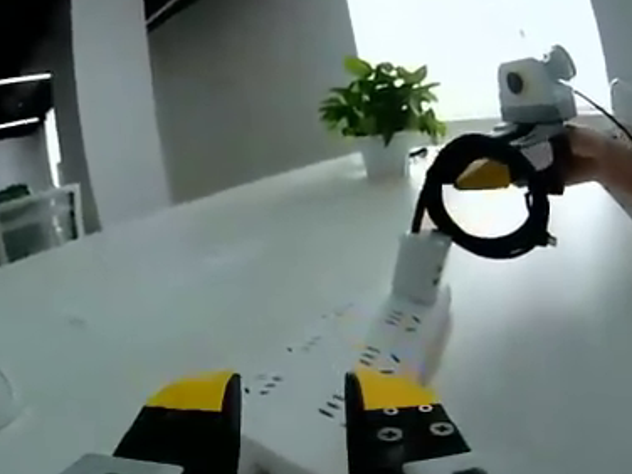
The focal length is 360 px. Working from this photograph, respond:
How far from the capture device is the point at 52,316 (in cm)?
35.0

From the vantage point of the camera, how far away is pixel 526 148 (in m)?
0.25

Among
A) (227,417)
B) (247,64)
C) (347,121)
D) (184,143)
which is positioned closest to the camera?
(227,417)

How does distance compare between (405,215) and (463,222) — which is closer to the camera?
(463,222)

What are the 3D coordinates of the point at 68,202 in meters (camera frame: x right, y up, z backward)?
(-1.068, 0.132, -1.265)

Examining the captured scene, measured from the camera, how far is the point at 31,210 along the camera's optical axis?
1.12 meters

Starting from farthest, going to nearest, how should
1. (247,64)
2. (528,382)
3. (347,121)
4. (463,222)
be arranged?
(247,64) → (347,121) → (463,222) → (528,382)

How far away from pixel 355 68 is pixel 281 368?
0.98 metres

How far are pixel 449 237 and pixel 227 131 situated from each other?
121.29 inches

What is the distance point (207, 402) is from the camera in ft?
0.29

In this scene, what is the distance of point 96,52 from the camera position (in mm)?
2287

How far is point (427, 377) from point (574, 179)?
25.8 cm

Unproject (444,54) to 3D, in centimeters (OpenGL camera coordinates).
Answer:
(86.5, 116.1, -199.4)

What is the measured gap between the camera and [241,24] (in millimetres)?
2607

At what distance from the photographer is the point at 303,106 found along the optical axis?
2.61 meters

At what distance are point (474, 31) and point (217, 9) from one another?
2222 mm

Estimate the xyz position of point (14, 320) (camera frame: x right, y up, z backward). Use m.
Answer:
(-0.393, -0.121, -0.336)

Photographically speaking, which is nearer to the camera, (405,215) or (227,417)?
(227,417)

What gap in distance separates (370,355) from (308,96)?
8.566 ft

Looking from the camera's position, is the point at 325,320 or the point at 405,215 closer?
the point at 325,320

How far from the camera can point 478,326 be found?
0.26 m

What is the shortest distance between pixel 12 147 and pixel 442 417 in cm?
568.6

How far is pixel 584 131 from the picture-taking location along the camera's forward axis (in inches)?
10.60
